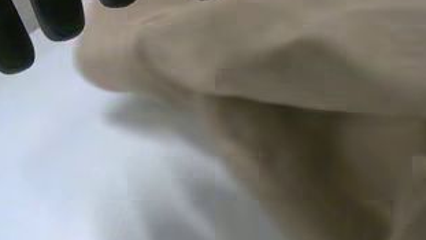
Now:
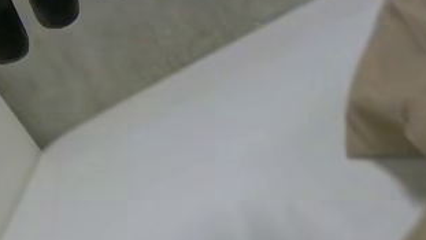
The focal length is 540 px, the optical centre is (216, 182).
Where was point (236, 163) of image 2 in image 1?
[25, 161]
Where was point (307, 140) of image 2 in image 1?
[96, 124]
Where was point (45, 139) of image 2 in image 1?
out of view
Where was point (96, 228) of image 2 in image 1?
out of view
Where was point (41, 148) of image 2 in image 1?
out of view
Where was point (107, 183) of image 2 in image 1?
out of view
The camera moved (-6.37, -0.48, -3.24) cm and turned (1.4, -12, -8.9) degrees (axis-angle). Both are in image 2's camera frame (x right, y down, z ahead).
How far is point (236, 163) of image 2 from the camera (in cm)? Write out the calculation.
Same point in image 1: (25, 161)
Lens distortion: small
Without the rotation = (25, 161) rotated by (-1.4, 12, 8.9) degrees = (149, 156)
Shift in x = 149 - 236 = -87 px
Pixels from centre = 149 - 216 = -67 px
Depth = (focal length × move right - pixels from centre × move ahead) / shift = (540 × (-6.37) - (-67) × (-3.24)) / (-87) = (-3439.8 - 217.08) / (-87) = -3656.88 / (-87) = 42.0 cm
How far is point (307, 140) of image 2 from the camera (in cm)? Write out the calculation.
Same point in image 1: (96, 124)
Lens distortion: small
Without the rotation = (96, 124) rotated by (-1.4, 12, 8.9) degrees = (220, 130)
Shift in x = 220 - 307 = -87 px
Pixels from centre = 220 - 216 = 4 px
Depth = (focal length × move right - pixels from centre × move ahead) / shift = (540 × (-6.37) - 4 × (-3.24)) / (-87) = (-3439.8 - (-12.96)) / (-87) = -3426.84 / (-87) = 39.4 cm
